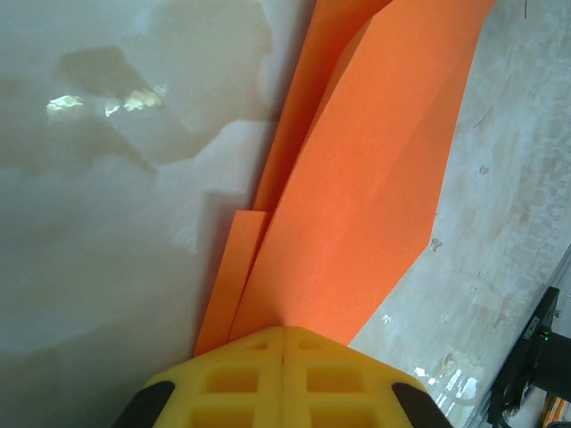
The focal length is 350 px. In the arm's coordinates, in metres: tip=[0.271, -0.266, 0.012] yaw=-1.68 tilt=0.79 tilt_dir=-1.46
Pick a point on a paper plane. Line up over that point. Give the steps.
Paper plane: pixel (357, 196)
Where the gripper would land: (279, 342)
Error right in the image ≈ 0.028 m
Error up in the image ≈ 0.036 m
Image right, in the arm's axes = (cos(yaw), sin(yaw)) = (cos(-1.68), sin(-1.68)) = (-0.109, -0.994)
Image up, in the arm's axes = (-sin(yaw), cos(yaw)) = (0.994, -0.109)
Move = error right × image right + error up × image up = 0.028 × (-0.109, -0.994) + 0.036 × (0.994, -0.109) = (0.033, -0.032) m
New position = tip + move = (0.271, -0.266) + (0.033, -0.032) = (0.304, -0.298) m
Distance to move = √(0.033² + (-0.032)²) = 0.046 m
Already lined up (within 0.02 m)? 0.046 ≥ 0.02, so no
